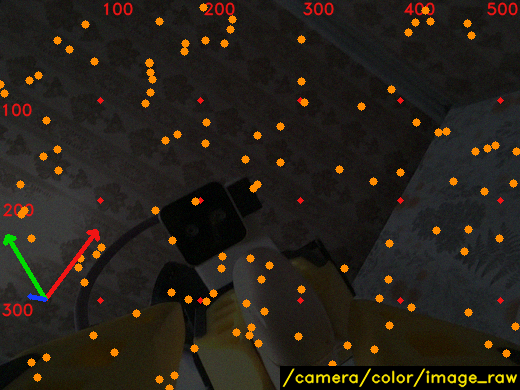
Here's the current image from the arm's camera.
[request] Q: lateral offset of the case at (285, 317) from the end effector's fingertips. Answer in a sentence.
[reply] The side-to-side move that centers the gripper on the case at (285, 317) is 0.6 centimeters to the right.
